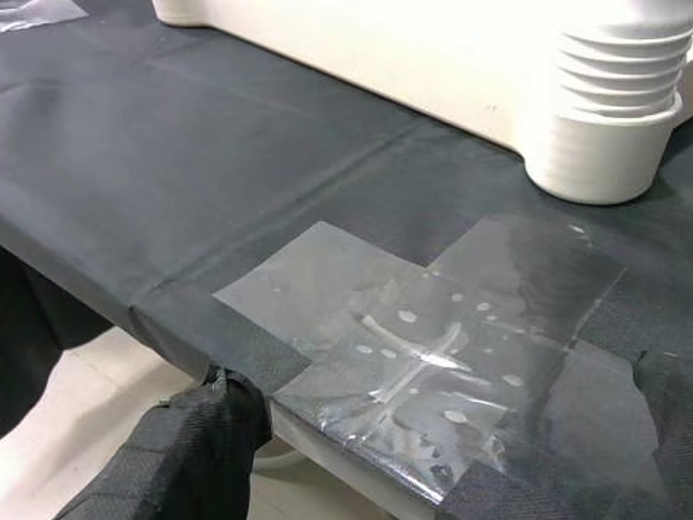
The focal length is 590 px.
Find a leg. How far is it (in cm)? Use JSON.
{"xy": [613, 114], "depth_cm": 22.8}
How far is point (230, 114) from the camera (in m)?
0.322
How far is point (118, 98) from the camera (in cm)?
33.3
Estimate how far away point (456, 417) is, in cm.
18.4
